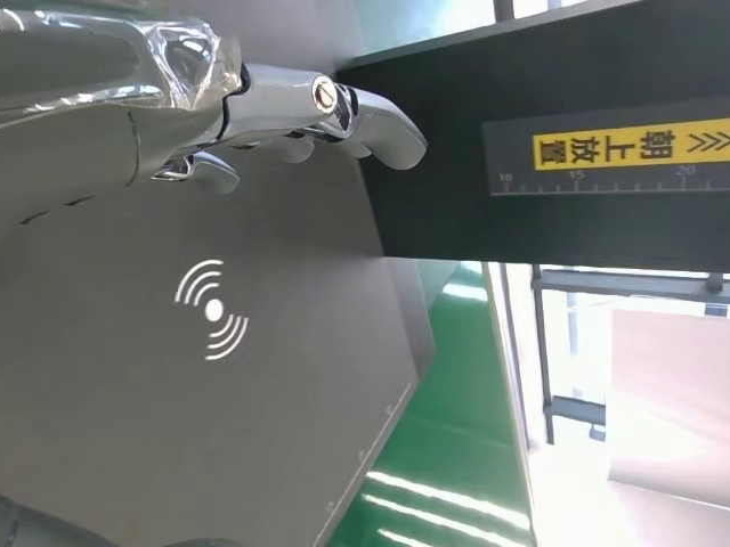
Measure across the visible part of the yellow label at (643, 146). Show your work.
Actual size ≈ 1.9 cm
Opposite edges: (642, 126), (645, 164)
Size in pixels = sqrt((645 - 642)^2 + (164 - 126)^2) = 38 px
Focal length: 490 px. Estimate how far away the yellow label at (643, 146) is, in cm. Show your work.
Distance from the camera = focal length * actual size / size in pixels = 490 * 1.9 / 38 = 24.5 cm
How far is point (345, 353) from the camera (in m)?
0.368
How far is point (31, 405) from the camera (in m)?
0.181
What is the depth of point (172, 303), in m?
0.237
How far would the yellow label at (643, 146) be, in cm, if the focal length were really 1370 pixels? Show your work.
Distance from the camera = focal length * actual size / size in pixels = 1370 * 1.9 / 38 = 68.5 cm
